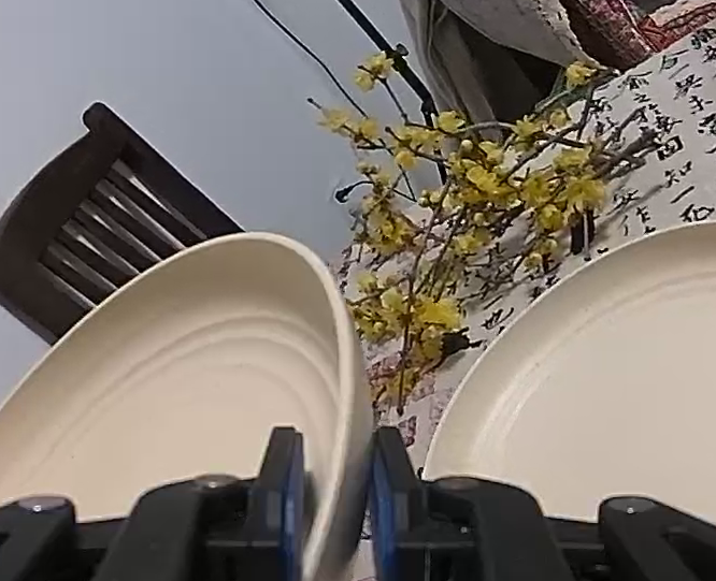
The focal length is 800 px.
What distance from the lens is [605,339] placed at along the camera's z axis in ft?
1.249

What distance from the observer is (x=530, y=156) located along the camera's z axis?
47.6 centimetres

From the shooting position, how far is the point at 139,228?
119.2cm

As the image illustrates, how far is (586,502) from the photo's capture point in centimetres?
32.4

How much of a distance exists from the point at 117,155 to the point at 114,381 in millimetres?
1063

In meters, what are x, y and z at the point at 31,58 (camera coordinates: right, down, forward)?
(-0.539, -0.382, 1.206)

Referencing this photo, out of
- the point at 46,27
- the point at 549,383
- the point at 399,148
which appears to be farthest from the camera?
the point at 46,27

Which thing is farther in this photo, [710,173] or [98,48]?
[98,48]

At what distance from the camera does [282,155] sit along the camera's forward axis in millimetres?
1706

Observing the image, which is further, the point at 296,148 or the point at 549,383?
the point at 296,148

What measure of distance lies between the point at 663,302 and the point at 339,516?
0.289 metres

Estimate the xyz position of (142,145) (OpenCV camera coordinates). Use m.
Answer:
(-0.349, -0.234, 1.252)

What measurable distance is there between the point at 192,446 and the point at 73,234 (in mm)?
955

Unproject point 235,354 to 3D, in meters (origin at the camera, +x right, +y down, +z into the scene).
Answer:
(-0.032, 0.017, 0.209)

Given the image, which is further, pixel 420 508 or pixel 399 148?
pixel 399 148

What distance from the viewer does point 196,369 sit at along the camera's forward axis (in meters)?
0.217

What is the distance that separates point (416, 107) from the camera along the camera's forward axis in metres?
1.882

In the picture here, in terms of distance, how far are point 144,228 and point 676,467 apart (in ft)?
3.343

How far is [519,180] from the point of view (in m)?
0.476

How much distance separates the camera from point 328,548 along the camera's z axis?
4.52 inches

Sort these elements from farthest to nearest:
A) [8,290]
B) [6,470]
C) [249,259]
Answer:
[8,290], [6,470], [249,259]

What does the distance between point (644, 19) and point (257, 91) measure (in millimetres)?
1059

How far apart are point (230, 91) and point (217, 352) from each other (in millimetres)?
1528
